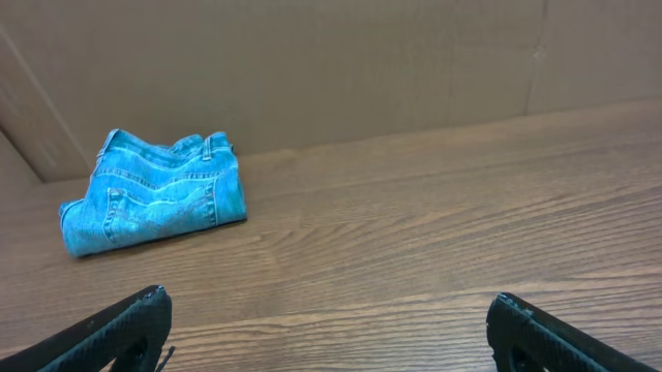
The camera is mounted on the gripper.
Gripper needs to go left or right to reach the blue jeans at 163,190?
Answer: left
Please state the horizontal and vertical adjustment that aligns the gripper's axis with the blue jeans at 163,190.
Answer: 22.2 cm to the left, 12.7 cm down
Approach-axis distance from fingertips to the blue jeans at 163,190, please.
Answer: 32.4 cm
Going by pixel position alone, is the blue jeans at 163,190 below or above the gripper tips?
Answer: above
